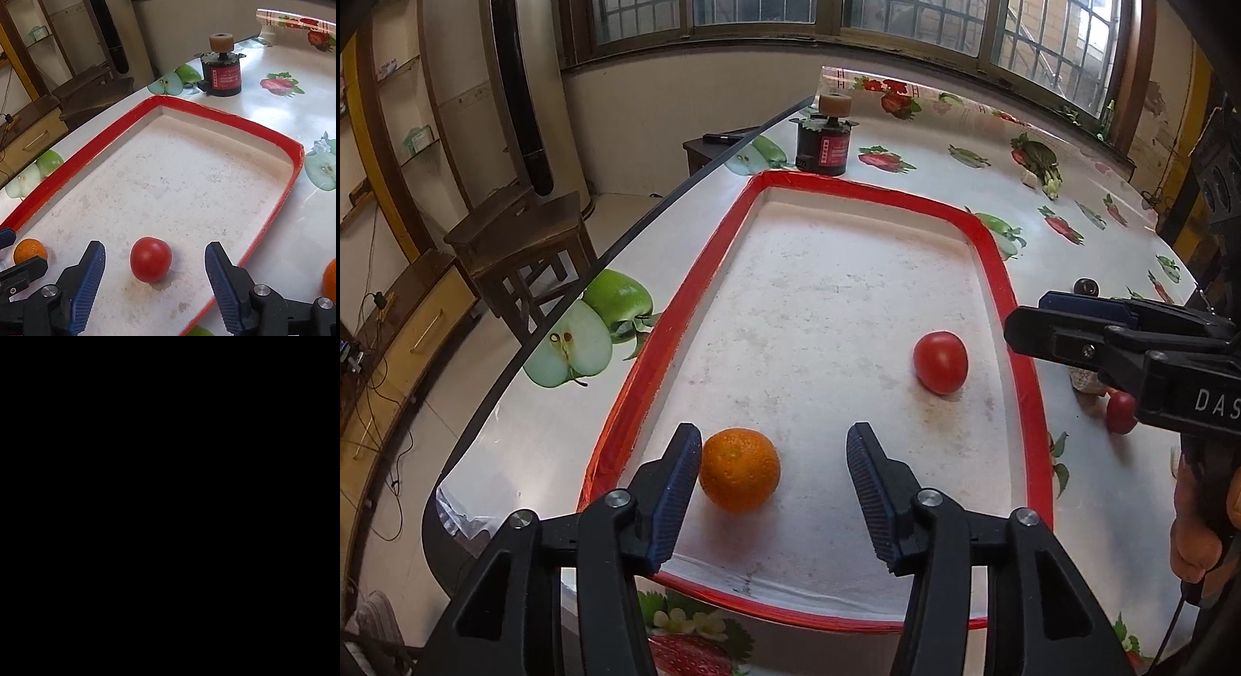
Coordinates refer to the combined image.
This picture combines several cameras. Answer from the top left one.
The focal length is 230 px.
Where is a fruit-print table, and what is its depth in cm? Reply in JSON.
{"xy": [334, 110], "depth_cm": 23.6}
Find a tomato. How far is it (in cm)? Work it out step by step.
Position in the image: (150, 260)
Edges: (130, 254), (170, 266)
Apparent size = √((170 - 130)² + (266 - 254)²) = 42 px
Real size ≈ 3.0 cm
Distance = focal length · real size / apparent size = 230 · 3.0 / 42 = 16.4 cm
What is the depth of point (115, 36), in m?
1.498
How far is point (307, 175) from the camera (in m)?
0.191
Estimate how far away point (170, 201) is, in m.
0.213
